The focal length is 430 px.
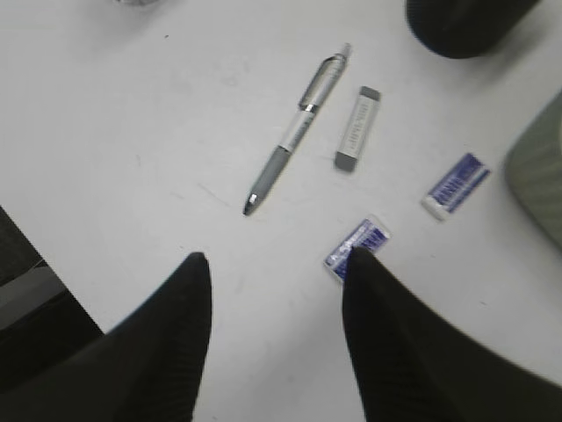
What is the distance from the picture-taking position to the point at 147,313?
86mm

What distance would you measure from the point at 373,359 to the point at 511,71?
0.29m

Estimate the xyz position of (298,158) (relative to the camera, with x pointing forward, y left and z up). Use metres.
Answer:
(0.309, -0.011, 0.026)

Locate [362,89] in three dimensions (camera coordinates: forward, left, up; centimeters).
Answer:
(30.8, -5.7, 7.5)

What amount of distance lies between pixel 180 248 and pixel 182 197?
3.6cm

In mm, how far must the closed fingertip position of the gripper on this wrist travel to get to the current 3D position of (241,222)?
186

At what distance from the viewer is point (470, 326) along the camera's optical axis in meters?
0.29

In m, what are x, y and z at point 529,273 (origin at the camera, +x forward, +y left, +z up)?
(0.297, -0.168, -0.054)

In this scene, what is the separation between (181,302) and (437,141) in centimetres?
26.1

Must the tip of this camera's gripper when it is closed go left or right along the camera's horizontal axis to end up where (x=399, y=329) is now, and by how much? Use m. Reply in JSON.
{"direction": "right", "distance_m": 0.023}

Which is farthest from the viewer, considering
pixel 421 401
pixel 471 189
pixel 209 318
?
pixel 471 189

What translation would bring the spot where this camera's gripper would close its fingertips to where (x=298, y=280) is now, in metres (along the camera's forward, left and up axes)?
(0.179, -0.012, -0.034)

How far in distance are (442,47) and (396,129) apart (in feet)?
0.22

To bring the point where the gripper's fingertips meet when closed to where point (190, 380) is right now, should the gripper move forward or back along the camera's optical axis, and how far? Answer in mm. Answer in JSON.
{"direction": "back", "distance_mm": 21}

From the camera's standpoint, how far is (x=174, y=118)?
0.31 meters

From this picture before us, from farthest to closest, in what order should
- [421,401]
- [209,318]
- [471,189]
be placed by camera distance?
[471,189], [209,318], [421,401]

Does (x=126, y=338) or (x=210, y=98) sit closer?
(x=126, y=338)

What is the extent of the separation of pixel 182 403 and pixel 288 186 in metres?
0.22

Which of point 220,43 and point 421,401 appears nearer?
point 421,401

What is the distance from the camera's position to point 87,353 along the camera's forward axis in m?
0.07

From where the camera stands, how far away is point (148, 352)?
73 mm

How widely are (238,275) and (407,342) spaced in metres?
0.23

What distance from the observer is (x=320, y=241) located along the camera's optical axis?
0.30 metres

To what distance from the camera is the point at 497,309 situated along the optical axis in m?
0.29

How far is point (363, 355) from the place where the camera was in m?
0.10

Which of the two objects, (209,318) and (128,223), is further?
(128,223)

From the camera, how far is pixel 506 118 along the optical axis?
0.31 m
